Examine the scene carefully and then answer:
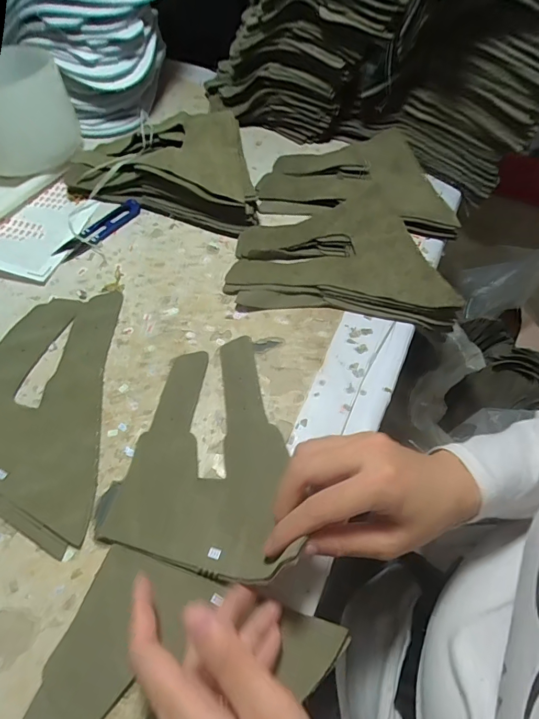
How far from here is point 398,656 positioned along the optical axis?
30.5cm

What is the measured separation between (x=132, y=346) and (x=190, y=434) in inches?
3.98

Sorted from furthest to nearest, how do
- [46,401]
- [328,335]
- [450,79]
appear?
[450,79] → [328,335] → [46,401]

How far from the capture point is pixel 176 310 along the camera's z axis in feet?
1.273

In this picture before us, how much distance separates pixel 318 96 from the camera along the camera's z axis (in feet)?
1.607

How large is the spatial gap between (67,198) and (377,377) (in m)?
0.388

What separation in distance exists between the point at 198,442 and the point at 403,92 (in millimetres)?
439

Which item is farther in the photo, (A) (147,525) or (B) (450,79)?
(B) (450,79)

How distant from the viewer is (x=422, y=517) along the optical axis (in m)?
0.236

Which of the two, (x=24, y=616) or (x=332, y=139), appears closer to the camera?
(x=24, y=616)

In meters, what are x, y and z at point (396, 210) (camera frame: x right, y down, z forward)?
(0.130, -0.153, 0.429)

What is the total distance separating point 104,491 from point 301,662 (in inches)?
6.57

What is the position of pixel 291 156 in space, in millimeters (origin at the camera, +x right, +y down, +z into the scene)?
(27, -250, 515)

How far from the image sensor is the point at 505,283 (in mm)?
571

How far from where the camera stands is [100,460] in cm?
30.8

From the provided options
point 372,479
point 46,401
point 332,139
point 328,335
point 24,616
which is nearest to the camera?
point 372,479

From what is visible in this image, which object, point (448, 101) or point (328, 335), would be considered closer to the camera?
point (328, 335)

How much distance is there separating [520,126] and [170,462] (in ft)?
1.458

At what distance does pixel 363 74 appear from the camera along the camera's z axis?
0.454 m

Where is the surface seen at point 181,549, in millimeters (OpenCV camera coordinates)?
(-57, 123, 270)

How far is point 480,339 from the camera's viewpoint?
64.5 cm

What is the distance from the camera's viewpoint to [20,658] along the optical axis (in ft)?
0.801

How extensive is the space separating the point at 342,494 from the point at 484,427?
1.313 ft
